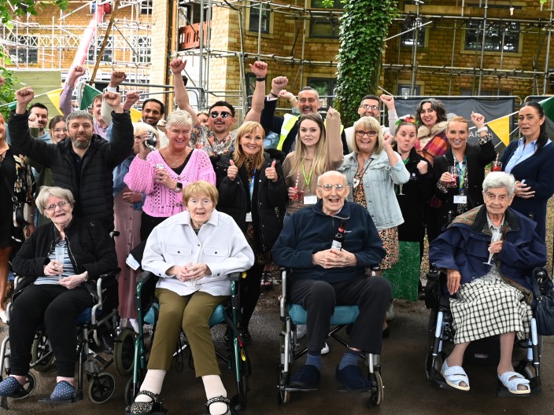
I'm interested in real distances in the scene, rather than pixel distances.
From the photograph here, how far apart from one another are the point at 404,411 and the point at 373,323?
0.56 metres

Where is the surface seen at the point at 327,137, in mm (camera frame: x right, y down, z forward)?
(378, -520, 4859)

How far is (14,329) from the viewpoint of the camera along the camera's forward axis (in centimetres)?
391

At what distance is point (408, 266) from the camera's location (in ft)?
17.9

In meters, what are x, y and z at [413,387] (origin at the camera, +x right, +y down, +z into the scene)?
(0.91, 1.20, 4.36)

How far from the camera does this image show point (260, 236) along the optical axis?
4.84m

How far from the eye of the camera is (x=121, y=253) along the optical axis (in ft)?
16.6

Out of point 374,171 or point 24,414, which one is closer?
point 24,414

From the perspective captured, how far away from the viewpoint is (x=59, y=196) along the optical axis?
14.0 feet

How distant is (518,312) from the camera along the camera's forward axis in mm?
4198

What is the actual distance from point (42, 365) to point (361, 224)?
2.34 meters

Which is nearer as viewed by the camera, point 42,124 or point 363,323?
point 363,323

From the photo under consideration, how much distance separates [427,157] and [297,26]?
52.5 feet

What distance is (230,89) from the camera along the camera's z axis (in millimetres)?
19732

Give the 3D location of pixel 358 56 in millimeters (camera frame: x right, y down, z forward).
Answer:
(1702, -3168, 13624)

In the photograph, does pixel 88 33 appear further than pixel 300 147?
Yes

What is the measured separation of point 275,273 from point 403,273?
2.20 metres

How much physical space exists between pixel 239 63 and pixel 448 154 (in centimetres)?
1508

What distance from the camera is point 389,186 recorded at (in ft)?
16.1

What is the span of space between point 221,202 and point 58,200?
1.11m

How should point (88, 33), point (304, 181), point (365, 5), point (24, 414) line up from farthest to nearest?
1. point (365, 5)
2. point (88, 33)
3. point (304, 181)
4. point (24, 414)

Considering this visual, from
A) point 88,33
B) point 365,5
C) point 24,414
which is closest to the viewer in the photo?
point 24,414

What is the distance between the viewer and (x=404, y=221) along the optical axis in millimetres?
5167
